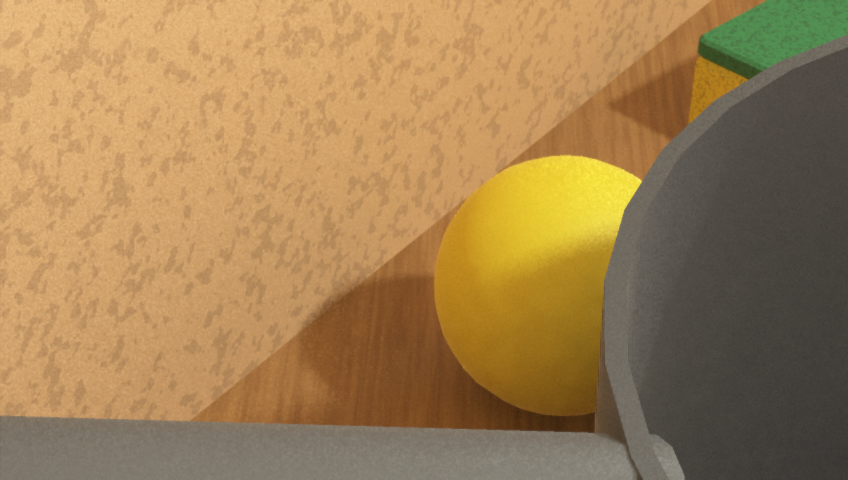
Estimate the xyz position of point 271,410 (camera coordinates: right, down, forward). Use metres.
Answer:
(-0.034, 0.038, 0.380)

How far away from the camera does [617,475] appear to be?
20.2cm

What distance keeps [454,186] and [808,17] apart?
0.11 m

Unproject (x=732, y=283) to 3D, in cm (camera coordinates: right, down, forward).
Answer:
(5.4, 0.8, 29.5)

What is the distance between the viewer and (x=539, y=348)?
0.35 metres

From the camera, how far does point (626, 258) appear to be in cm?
23.6

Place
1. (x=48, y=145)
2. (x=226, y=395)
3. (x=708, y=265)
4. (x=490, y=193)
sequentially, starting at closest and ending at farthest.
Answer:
(x=708, y=265) < (x=48, y=145) < (x=490, y=193) < (x=226, y=395)

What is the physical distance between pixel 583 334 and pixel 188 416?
92mm

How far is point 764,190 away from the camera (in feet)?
0.95

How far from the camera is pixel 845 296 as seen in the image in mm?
321

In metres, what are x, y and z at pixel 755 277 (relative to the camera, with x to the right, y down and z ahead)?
(0.059, 0.007, 0.301)

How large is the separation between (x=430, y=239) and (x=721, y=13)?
0.499 ft

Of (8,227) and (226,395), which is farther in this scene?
(226,395)

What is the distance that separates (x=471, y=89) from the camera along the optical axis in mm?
429

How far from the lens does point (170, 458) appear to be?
188 millimetres

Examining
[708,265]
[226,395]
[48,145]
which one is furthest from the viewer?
[226,395]

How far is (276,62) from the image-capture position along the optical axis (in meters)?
0.35

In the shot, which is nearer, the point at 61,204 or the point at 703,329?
the point at 703,329

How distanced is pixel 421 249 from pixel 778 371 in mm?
130

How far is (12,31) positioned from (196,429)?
0.388ft

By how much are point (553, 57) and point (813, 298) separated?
161 millimetres

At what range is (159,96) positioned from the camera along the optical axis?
12.87 inches
